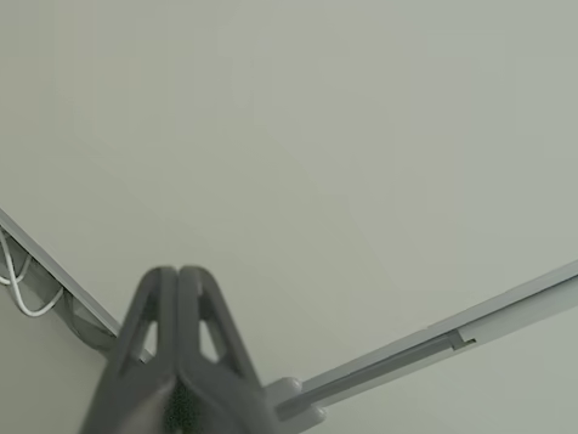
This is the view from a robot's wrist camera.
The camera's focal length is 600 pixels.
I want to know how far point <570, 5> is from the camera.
0.700 metres

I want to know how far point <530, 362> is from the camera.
0.973 metres

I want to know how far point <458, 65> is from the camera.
0.722 metres

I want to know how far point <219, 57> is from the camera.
0.686 metres

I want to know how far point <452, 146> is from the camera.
0.775 metres

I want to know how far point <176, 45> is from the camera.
0.675 metres

